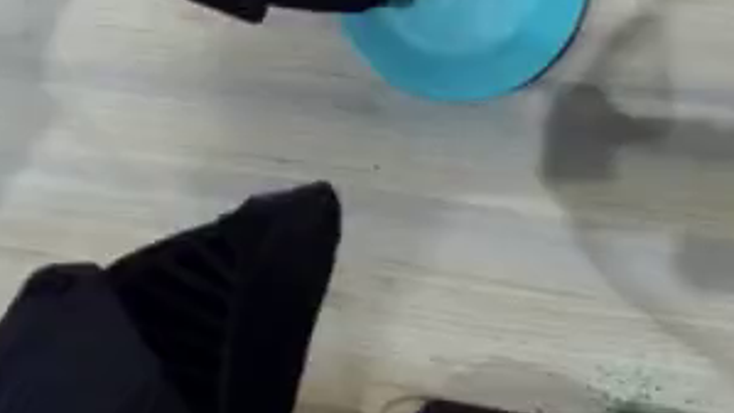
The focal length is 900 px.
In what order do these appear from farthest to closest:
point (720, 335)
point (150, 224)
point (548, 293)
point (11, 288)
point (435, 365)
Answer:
point (11, 288) > point (150, 224) > point (435, 365) > point (548, 293) > point (720, 335)

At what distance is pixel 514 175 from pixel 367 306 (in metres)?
0.10

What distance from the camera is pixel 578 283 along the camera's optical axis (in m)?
0.40

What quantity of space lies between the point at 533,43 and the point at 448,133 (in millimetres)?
59

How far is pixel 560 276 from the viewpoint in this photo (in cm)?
40.0

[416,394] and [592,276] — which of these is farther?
[416,394]

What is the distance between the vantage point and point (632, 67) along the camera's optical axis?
366mm

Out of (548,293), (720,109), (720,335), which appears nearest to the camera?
(720,109)

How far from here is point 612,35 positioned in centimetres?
36.6

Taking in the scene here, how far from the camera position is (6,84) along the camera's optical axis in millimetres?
484

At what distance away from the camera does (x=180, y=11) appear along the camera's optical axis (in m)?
0.44

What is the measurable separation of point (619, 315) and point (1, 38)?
32.9cm

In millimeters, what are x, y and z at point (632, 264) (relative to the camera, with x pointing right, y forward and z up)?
(117, 387, -26)

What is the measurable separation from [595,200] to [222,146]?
180 mm

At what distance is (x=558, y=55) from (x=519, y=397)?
162 millimetres

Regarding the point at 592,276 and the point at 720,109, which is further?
the point at 592,276

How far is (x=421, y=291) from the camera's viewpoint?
0.43 m

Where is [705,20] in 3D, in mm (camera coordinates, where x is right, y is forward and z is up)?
(139, 350, 76)

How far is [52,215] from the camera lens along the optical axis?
49.2cm

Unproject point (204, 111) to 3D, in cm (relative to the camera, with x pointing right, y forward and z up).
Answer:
(-7.5, 44.7, 4.6)

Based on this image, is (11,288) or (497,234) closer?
(497,234)

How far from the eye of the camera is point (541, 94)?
0.38 meters

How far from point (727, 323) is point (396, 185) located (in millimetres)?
161
